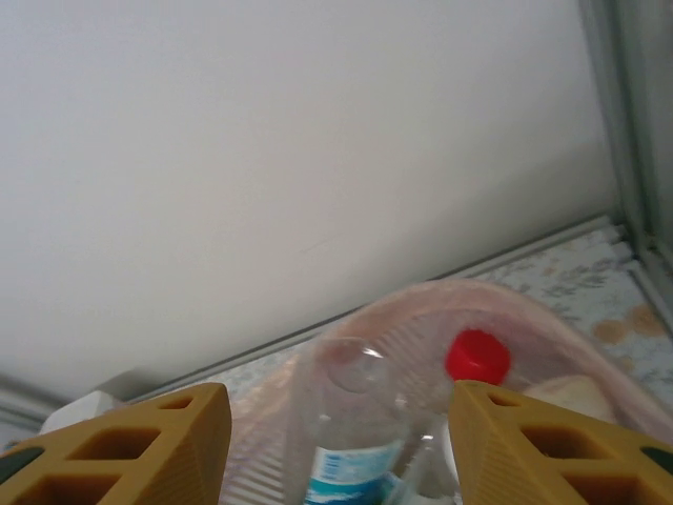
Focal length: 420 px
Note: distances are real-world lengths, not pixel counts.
The estimated distance from the spot at pixel [226, 221] to the spot at pixel [52, 409] is 781 millimeters.
The estimated distance from the spot at pixel [381, 385] to the spot at pixel [197, 92] is 362 millimeters.
The estimated distance from the spot at pixel [26, 106] to the spot at pixel [67, 221] is 174 millimeters.
Seen from the camera, the spot at pixel [197, 92] lies at a depth of 442 millimeters.
